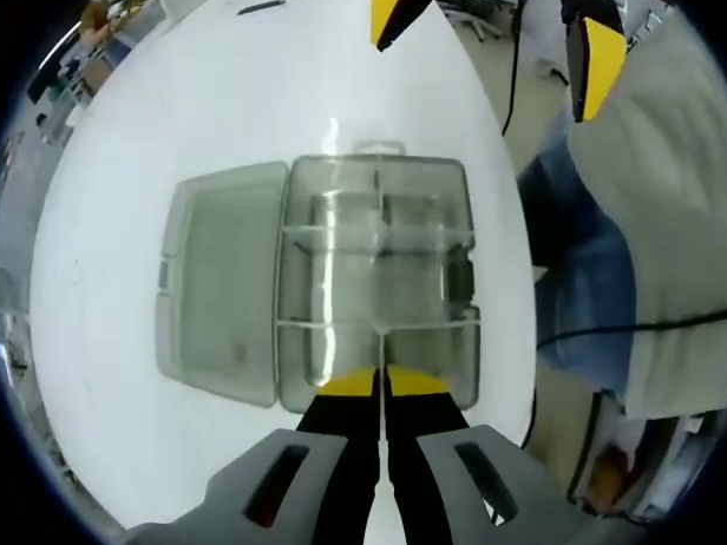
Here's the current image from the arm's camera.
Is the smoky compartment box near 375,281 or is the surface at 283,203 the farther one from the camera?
the smoky compartment box near 375,281
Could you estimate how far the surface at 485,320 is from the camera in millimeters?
180 millimeters
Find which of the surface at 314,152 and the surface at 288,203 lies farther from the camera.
the surface at 314,152
